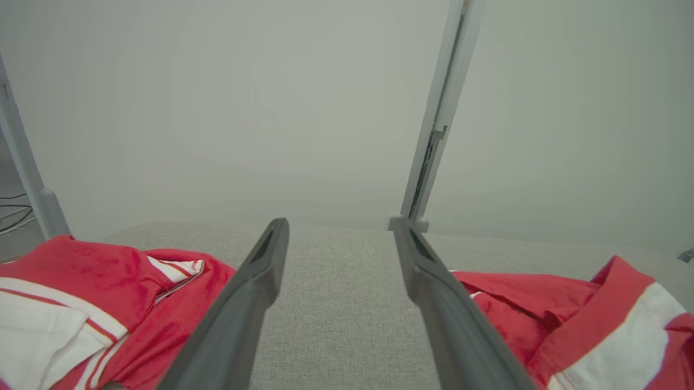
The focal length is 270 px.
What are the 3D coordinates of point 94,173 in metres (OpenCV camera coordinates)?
(-0.655, -0.087, 0.662)

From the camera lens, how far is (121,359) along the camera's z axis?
184mm

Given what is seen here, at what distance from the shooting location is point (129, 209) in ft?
2.354

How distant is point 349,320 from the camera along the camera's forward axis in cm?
26.0

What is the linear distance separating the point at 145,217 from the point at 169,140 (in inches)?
9.76

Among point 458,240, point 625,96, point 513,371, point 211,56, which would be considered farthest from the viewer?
point 625,96

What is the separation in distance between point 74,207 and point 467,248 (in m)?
0.985

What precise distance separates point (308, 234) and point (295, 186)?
33.3 cm

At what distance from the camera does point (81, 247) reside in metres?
0.229

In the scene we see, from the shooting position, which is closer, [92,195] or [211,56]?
[211,56]

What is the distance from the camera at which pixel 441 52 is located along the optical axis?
0.596 metres

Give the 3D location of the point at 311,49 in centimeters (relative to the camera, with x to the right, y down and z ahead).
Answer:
(-7.8, -34.6, 57.8)

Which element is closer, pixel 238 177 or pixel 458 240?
pixel 458 240

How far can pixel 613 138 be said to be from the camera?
0.697m

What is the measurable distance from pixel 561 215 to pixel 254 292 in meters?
1.008

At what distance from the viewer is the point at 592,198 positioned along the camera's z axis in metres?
0.782

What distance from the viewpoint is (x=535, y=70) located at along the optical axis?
61.1cm
